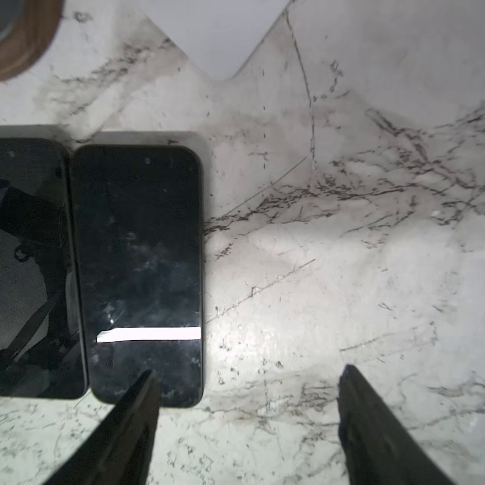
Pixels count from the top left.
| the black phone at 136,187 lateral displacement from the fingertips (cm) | left: 5.4 |
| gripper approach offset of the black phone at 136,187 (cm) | 7.9 |
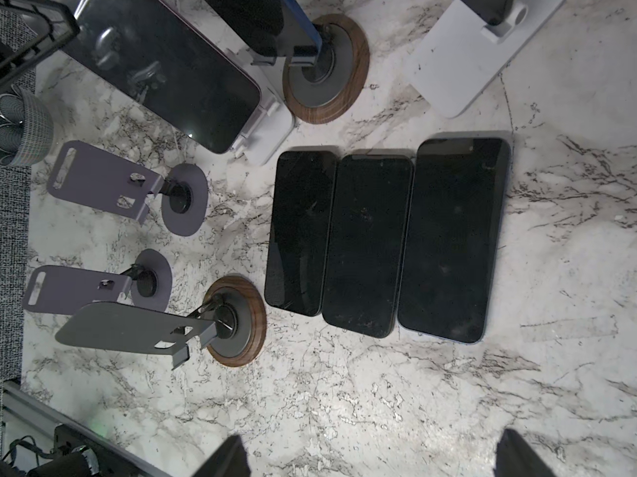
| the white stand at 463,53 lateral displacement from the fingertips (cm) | right: 8.4 |
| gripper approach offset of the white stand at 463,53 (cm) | 23.5 |
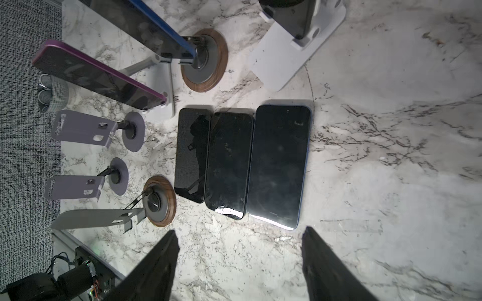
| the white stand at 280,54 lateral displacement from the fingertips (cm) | right: 6.2 |
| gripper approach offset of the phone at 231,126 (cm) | 17.3 |
